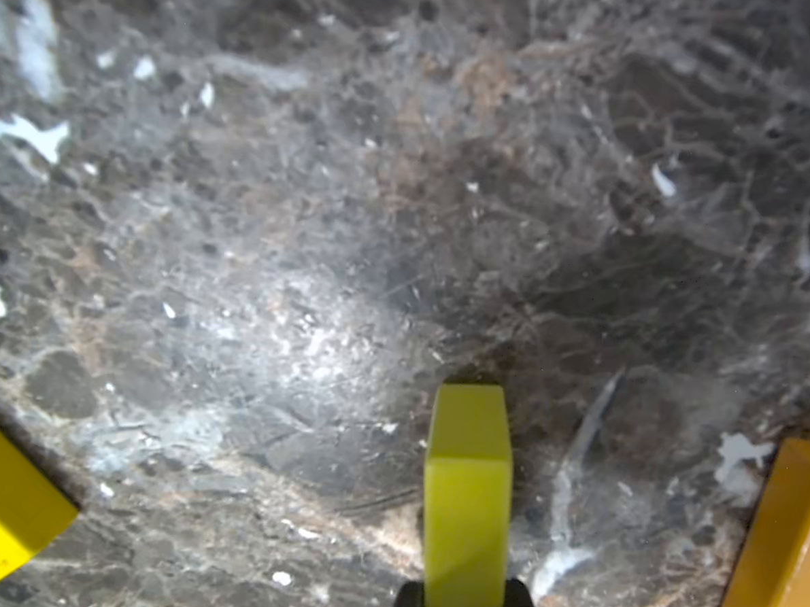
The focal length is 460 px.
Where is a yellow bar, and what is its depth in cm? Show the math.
Location: (457, 541)
Endpoints: (424, 560), (507, 560)
Size in pixels = 507 − 424 = 83 px
Real size ≈ 1.3 cm
Depth = focal length × real size / size in pixels = 460 × 1.3 / 83 = 7.2 cm
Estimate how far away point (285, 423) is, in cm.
10.5
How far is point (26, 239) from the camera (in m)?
0.10
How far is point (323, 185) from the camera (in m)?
0.09
